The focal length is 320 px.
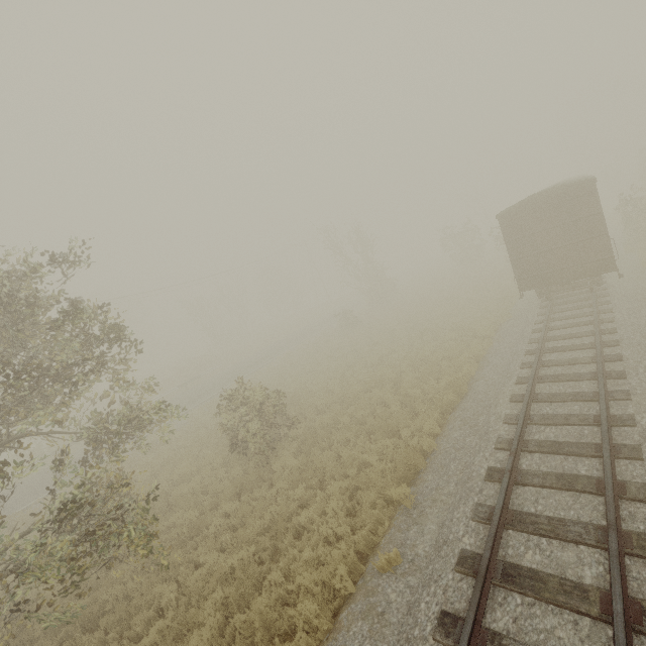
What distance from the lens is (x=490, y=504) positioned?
6164 millimetres

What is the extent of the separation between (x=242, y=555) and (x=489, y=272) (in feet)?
99.6

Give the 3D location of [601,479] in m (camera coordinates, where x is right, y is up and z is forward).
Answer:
(4.91, -2.77, 5.70)

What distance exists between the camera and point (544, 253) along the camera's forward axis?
45.1 ft

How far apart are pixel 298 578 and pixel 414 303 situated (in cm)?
2504

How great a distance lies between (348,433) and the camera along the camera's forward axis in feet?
37.3

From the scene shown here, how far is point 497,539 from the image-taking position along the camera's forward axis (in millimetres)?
5375

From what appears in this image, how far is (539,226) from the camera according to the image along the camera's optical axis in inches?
533

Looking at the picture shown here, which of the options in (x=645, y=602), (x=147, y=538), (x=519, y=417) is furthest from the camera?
(x=519, y=417)

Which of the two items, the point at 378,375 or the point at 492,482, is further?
the point at 378,375

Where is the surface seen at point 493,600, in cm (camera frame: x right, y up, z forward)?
(245, -398, 464)

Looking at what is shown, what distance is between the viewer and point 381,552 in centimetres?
632

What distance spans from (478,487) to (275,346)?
29738 millimetres

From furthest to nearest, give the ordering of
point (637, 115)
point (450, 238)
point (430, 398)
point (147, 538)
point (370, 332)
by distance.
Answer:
point (637, 115) > point (450, 238) > point (370, 332) > point (430, 398) > point (147, 538)

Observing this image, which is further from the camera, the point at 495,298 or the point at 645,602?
the point at 495,298

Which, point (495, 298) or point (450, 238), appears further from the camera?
point (450, 238)

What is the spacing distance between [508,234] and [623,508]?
11912mm

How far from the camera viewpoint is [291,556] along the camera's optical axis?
733cm

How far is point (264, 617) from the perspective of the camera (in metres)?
6.00

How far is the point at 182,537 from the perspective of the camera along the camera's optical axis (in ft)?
31.2

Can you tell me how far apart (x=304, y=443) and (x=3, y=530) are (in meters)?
14.4
